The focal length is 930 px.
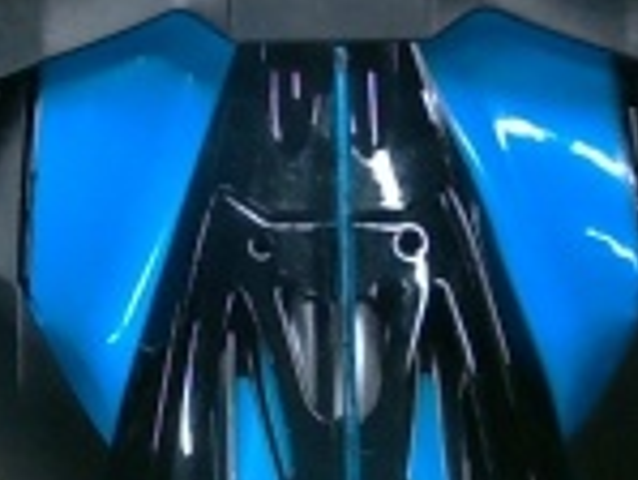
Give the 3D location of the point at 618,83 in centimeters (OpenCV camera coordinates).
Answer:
(2.3, -1.2, 7.5)

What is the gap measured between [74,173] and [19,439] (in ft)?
0.073

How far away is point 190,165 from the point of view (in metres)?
0.074

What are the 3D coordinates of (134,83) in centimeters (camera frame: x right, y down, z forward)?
(-1.5, -1.3, 7.4)

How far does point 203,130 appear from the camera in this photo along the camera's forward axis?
0.243ft

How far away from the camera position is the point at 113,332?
0.074 m

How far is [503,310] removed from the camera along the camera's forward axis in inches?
2.97

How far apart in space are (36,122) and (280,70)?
20mm

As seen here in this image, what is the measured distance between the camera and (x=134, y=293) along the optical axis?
0.074 metres

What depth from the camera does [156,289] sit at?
0.074 metres

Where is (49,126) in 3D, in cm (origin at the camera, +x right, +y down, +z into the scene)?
(-2.2, -0.9, 7.4)

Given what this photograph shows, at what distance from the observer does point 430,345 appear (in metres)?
0.076

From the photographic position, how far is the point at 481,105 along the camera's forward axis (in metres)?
0.074

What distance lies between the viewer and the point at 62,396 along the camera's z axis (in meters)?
0.074

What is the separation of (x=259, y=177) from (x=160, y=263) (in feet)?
0.034
